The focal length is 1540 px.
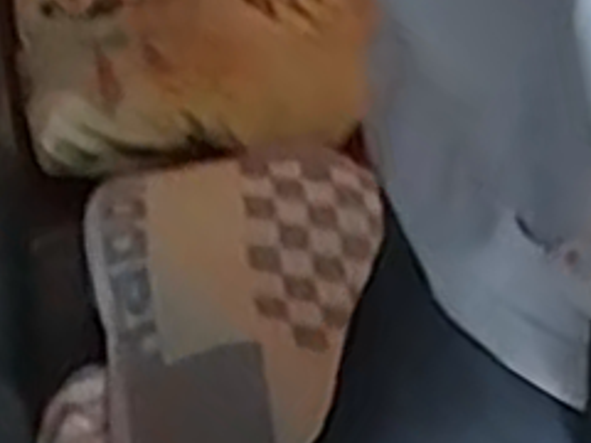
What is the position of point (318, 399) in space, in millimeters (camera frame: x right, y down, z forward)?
(14, 113, 983)

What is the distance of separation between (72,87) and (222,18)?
0.189 m

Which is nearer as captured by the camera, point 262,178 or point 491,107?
point 491,107

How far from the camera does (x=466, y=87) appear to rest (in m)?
0.366

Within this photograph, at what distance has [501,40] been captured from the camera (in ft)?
1.114

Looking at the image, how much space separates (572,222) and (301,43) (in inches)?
41.26

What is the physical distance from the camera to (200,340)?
0.983 m

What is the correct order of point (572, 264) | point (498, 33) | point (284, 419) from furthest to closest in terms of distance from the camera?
1. point (284, 419)
2. point (572, 264)
3. point (498, 33)

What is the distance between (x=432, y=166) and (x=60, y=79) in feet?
2.477

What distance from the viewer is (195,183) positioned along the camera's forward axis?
110.5cm

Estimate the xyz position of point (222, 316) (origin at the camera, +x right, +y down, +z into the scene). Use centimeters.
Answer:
(-4.6, 6.0, 98.2)

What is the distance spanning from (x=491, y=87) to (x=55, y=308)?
0.793 metres

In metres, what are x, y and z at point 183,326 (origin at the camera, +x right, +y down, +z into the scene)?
(-0.072, 0.067, 0.988)

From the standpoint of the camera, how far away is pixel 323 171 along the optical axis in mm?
1135

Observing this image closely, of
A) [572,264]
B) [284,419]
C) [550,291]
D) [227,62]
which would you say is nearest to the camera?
[572,264]

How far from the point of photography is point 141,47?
1337 millimetres

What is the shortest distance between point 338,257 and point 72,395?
208 mm

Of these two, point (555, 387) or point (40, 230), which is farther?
point (40, 230)

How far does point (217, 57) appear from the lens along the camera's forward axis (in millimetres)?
1359

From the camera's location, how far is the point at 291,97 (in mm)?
1342

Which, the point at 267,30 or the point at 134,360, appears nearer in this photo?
the point at 134,360

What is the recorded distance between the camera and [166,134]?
125.9 centimetres

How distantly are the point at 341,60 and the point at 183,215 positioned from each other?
1.294ft
